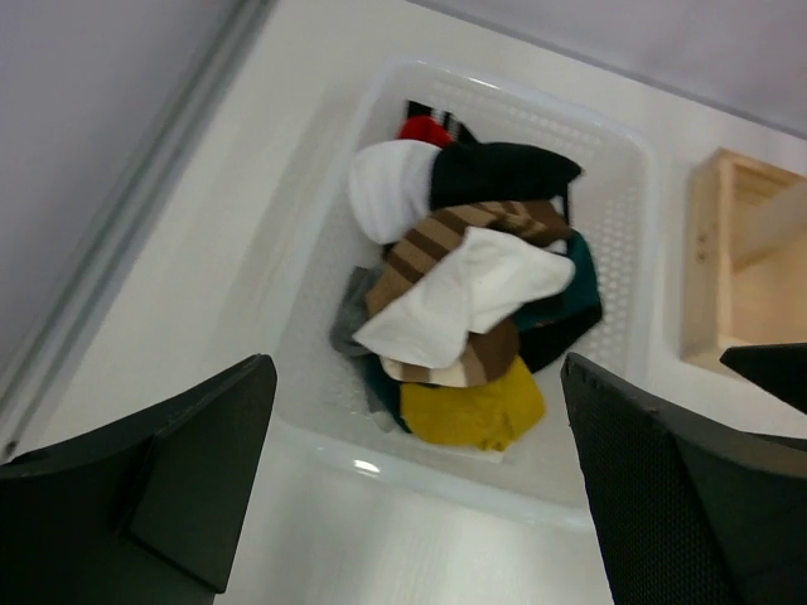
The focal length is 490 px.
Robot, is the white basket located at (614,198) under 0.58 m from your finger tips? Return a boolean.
true

